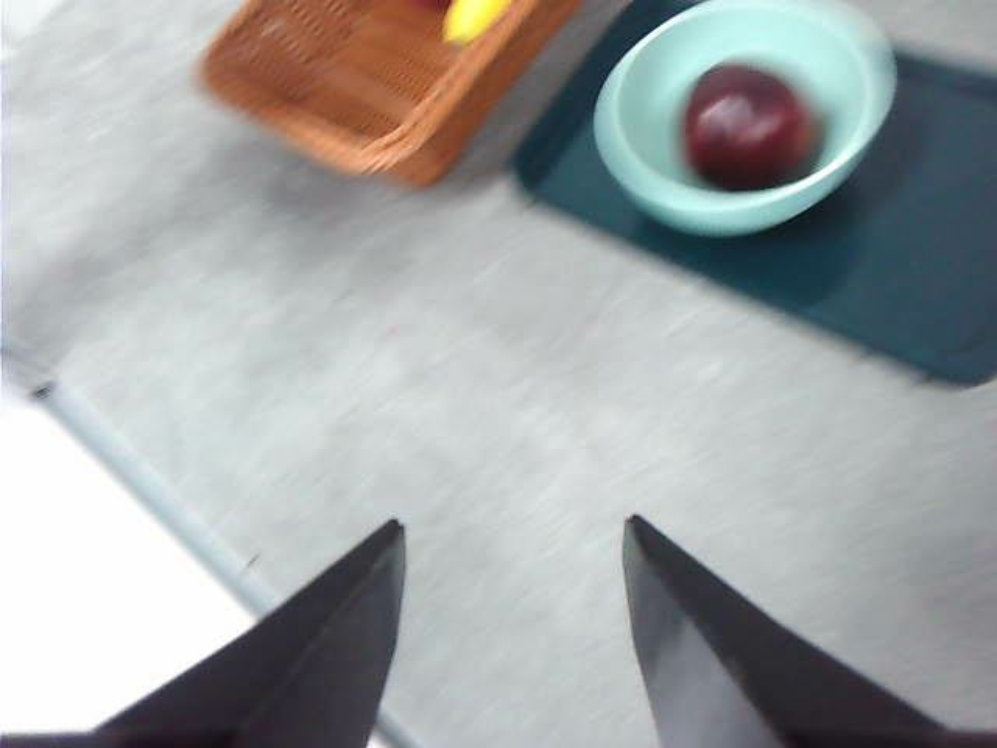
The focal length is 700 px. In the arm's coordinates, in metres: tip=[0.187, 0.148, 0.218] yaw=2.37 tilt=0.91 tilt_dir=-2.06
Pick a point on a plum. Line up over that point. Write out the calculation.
Plum: pixel (748, 127)
Going straight down, the gripper lands at: (671, 659)
Offset right in the picture ≈ 0.062 m
Offset up in the picture ≈ 0.213 m
Picture right, in the arm's axes = (cos(yaw), sin(yaw)) = (cos(2.37), sin(2.37)) = (-0.717, 0.697)
Picture up, in the arm's axes = (-sin(yaw), cos(yaw)) = (-0.697, -0.717)
Move = offset right × picture right + offset up × picture up = 0.062 × (-0.717, 0.697) + 0.213 × (-0.697, -0.717) = (-0.193, -0.110) m
Target = tip + move = (0.187, 0.148) + (-0.193, -0.110) = (-0.006, 0.038) m
Distance to move = √((-0.193)² + (-0.110)²) = 0.222 m
Lined up before moving (within 0.02 m)? 0.222 ≥ 0.02, so no
